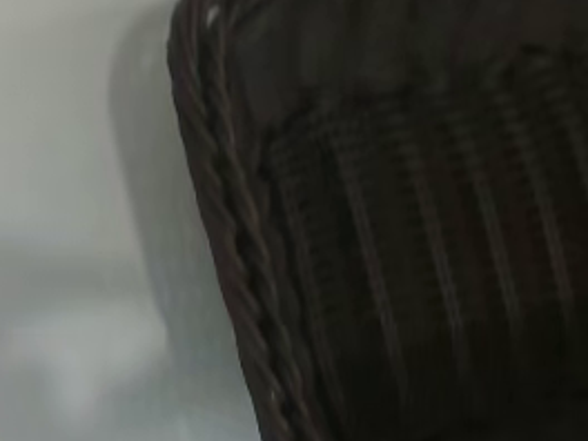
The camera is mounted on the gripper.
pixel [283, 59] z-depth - 45 cm.
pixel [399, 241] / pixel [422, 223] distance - 1 cm.
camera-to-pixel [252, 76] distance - 44 cm.
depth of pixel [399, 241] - 48 cm.
